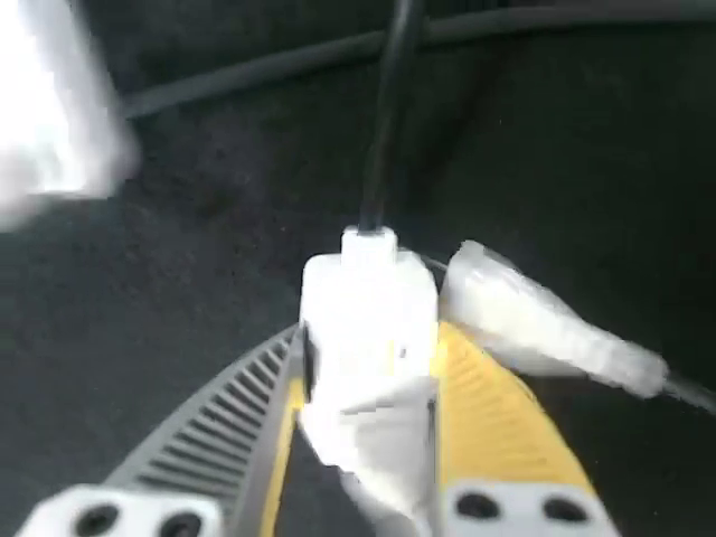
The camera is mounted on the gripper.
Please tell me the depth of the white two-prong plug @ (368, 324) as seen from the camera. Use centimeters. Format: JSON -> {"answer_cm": 10.8}
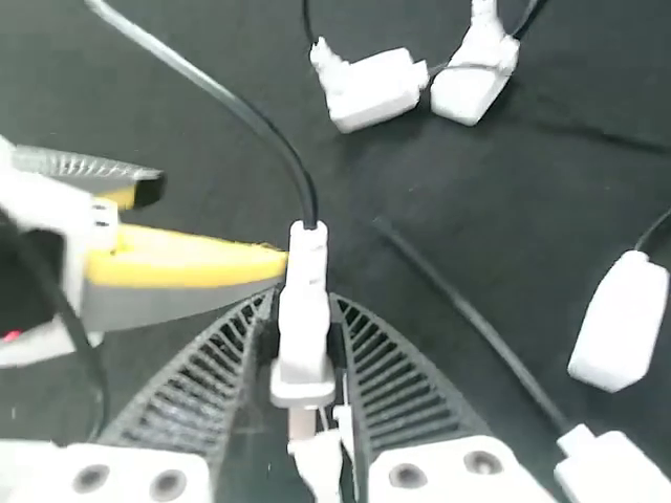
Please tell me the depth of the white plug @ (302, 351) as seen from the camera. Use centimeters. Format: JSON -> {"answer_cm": 11.7}
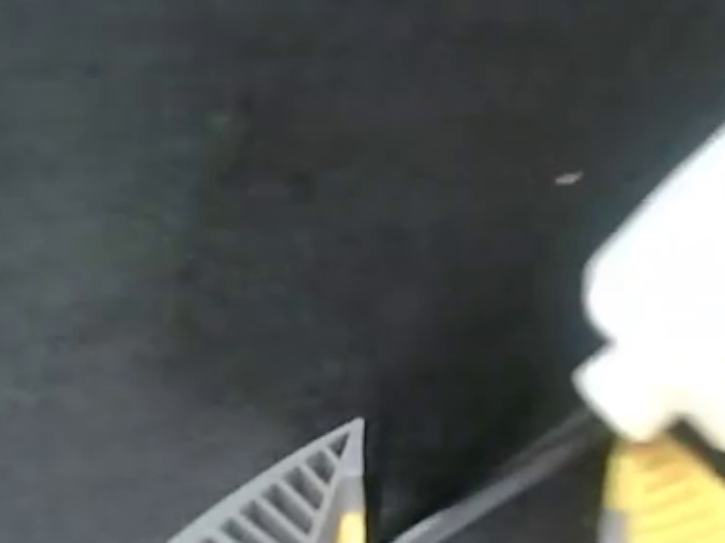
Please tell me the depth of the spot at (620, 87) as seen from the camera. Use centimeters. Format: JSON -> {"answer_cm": 9.5}
